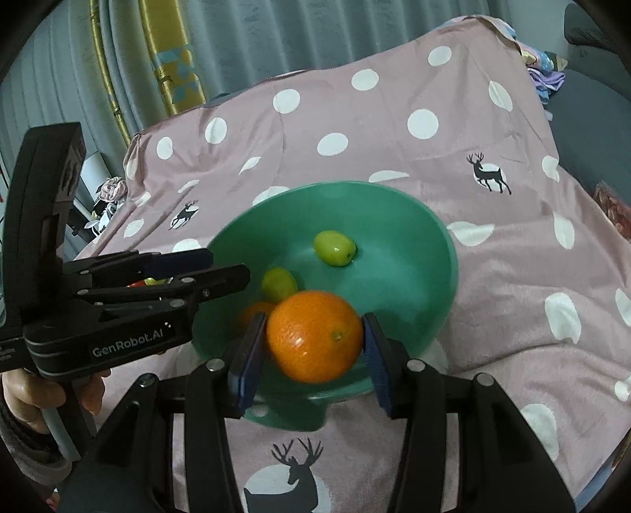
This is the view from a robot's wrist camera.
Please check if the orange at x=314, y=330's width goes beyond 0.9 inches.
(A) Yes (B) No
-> (A) Yes
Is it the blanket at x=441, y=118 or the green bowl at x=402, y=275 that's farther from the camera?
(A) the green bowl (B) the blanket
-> (B) the blanket
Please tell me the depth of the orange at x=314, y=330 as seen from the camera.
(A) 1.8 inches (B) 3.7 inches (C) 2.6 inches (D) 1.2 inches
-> (B) 3.7 inches
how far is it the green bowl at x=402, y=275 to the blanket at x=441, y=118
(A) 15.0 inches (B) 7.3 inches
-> (A) 15.0 inches
